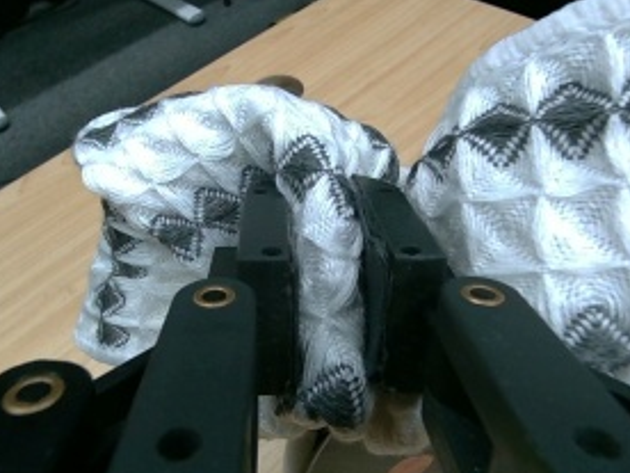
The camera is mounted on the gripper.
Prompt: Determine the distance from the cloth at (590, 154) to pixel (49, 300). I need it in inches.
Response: They're about 13.2 inches apart.

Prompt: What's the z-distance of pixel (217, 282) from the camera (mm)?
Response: 77 millimetres, roughly.

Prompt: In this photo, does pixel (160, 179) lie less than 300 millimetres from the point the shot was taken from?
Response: Yes.

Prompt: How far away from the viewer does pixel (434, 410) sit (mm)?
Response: Estimated at 81 millimetres.

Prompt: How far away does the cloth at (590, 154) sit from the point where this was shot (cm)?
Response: 9.5 centimetres or so.

